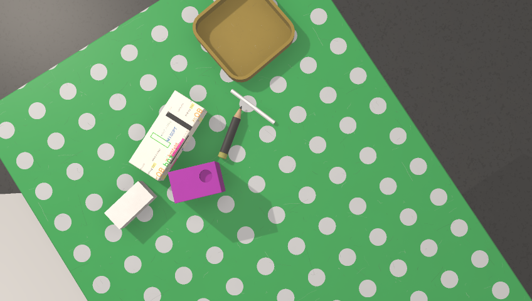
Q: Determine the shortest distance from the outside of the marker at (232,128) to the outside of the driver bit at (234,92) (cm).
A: 0.8 cm
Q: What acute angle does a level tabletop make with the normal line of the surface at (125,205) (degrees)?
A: 90 degrees
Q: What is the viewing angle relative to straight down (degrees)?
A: 3 degrees
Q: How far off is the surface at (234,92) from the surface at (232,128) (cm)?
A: 5.8 cm
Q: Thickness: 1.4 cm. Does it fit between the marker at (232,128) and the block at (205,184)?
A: no
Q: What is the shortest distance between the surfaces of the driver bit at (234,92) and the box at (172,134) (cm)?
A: 4.7 cm
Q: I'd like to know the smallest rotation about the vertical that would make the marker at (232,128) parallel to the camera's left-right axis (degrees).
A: 70 degrees
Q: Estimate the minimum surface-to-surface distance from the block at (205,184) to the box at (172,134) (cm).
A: 1.0 cm
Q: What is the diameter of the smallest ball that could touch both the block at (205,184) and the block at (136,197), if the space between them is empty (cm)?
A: 3.6 cm
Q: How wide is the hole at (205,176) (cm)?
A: 1.8 cm
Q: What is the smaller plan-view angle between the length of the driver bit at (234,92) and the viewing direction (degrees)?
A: 55 degrees
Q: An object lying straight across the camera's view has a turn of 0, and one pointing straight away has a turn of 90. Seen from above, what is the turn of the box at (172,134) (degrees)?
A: 58 degrees
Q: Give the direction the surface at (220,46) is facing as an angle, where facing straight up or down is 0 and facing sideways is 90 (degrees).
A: 0 degrees
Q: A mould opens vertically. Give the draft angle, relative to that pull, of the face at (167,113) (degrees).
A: 90 degrees
